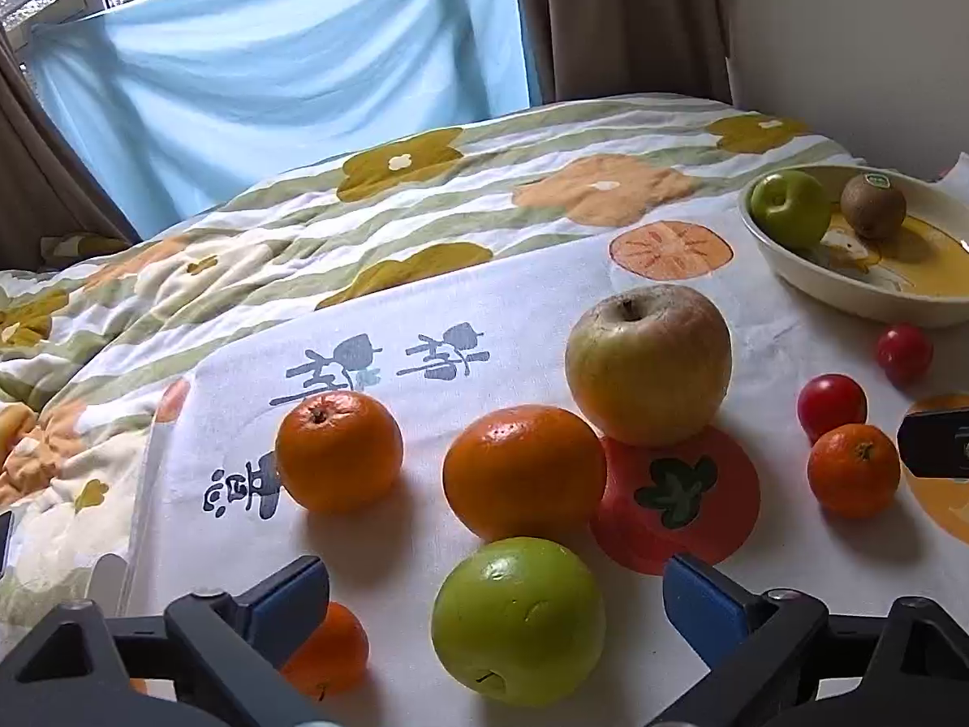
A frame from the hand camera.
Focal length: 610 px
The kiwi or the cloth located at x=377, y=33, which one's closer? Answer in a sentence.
Between the cloth located at x=377, y=33 and the kiwi, the one more in the foreground is the kiwi.
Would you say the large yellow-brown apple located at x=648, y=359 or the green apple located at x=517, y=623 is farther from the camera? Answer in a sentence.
Ranking the large yellow-brown apple located at x=648, y=359 and the green apple located at x=517, y=623 by depth, the farther comes out as the large yellow-brown apple.
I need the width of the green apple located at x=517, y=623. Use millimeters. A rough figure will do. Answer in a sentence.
Measured across, the green apple located at x=517, y=623 comes to 53 mm.
